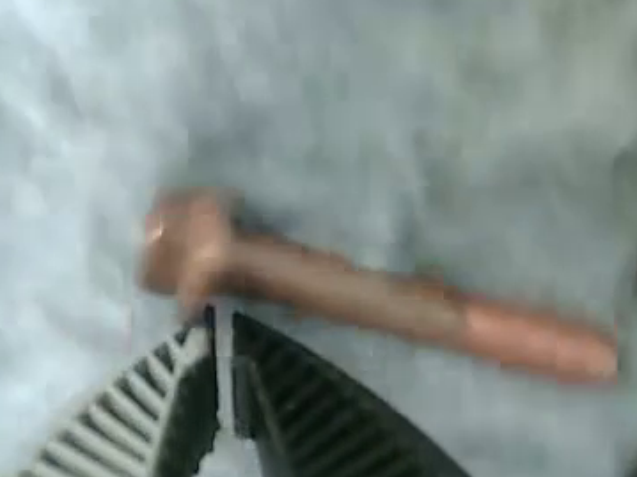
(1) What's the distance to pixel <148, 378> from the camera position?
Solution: Roughly 4.3 inches.
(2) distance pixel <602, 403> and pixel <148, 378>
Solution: Roughly 2.9 inches.
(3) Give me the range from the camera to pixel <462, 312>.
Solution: Roughly 4.6 inches.
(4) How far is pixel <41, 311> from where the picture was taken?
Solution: Roughly 4.7 inches.
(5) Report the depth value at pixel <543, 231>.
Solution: Roughly 4.7 inches.
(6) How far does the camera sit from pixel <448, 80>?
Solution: Roughly 4.4 inches.
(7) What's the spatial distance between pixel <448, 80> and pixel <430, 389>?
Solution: Roughly 1.9 inches.
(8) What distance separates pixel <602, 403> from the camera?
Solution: Roughly 5.2 inches.
